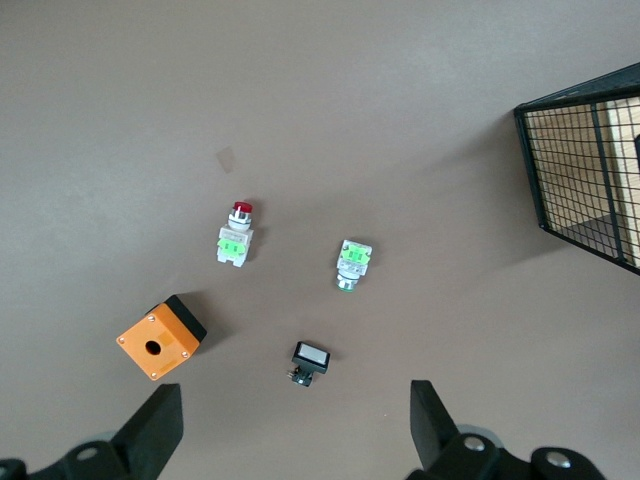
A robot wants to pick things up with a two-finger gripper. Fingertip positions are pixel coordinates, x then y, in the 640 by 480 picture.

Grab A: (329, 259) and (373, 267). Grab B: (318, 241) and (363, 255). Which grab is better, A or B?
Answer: A

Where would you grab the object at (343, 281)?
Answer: [[330, 258], [371, 269]]

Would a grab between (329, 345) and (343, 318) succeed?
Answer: No

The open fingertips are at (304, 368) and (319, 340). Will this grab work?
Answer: Yes

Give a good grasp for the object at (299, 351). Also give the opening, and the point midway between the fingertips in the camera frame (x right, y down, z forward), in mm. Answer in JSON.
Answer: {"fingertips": [[304, 376], [333, 337]], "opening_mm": 77, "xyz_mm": [-6, 162, 556]}

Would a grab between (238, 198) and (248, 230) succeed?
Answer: No

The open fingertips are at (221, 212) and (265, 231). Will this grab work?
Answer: Yes

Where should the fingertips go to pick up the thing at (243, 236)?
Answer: [[217, 226], [260, 237]]

